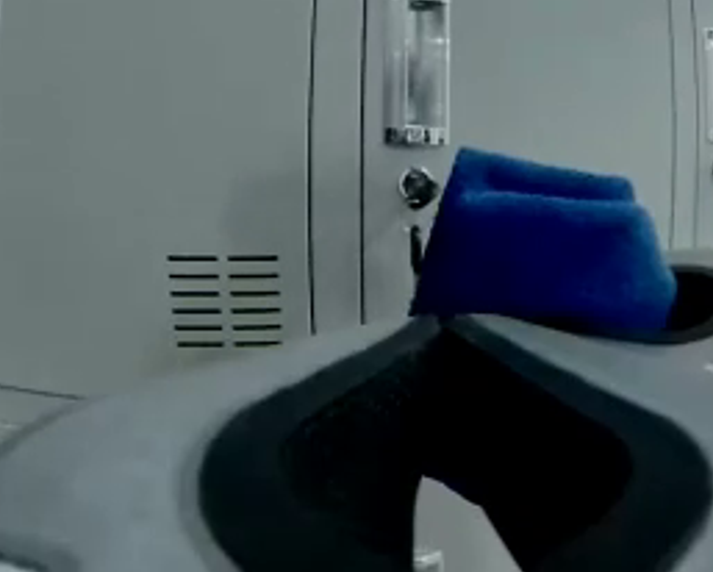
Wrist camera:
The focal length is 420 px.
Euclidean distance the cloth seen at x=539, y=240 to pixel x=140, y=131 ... 9.0in.
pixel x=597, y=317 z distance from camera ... 4.5in.
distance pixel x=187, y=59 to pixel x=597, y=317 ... 9.7in.
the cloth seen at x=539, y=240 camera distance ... 4.5in.
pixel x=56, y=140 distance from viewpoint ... 9.0in.
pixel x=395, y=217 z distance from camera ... 10.4in.
